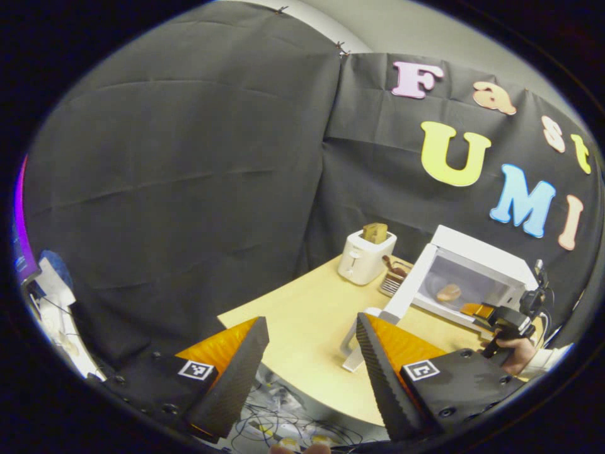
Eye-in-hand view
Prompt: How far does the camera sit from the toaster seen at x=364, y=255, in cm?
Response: about 63.2 cm

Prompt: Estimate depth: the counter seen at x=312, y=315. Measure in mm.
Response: about 520 mm

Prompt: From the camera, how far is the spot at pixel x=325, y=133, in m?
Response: about 1.031 m

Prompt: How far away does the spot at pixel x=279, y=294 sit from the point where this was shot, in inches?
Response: about 23.3 in

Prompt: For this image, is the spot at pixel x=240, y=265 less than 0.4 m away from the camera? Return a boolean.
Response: false

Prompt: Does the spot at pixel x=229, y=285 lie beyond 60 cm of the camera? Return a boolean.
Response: true

